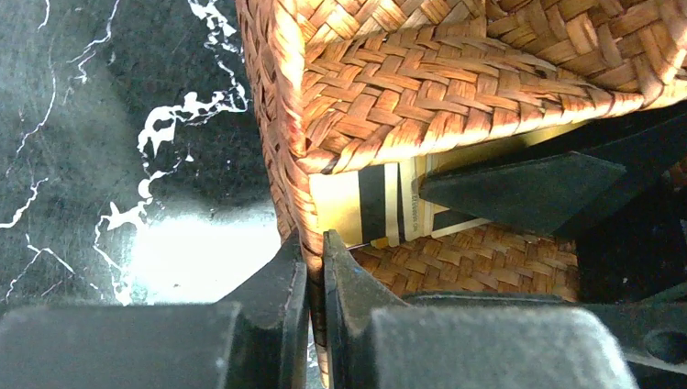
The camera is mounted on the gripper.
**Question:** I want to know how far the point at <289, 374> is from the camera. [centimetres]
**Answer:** About 6.1 cm

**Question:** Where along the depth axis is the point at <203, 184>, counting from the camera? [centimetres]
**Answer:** About 22.3 cm

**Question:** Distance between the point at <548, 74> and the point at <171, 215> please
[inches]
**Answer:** About 7.6 in

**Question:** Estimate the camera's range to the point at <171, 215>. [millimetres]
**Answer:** About 217 mm

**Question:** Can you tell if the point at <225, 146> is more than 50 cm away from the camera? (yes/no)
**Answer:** No

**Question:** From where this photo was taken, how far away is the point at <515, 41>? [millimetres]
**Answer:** About 160 mm

